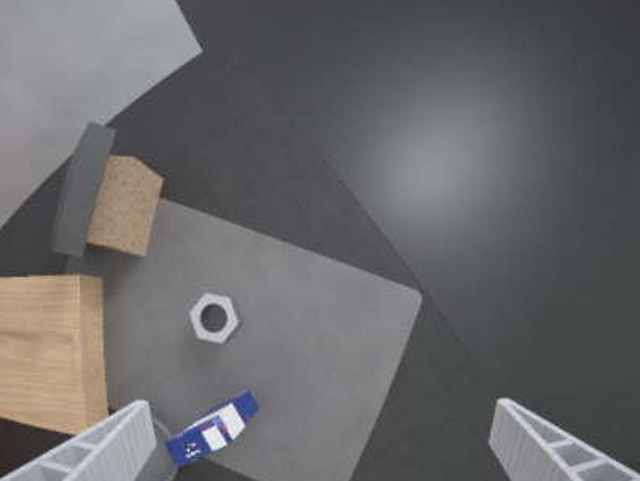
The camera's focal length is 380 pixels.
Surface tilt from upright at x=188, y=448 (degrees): 90
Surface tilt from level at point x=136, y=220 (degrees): 90
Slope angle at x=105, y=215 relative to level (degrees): 0
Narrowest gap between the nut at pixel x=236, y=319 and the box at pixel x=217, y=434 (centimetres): 5
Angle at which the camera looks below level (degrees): 79
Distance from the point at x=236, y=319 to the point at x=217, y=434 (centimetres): 11
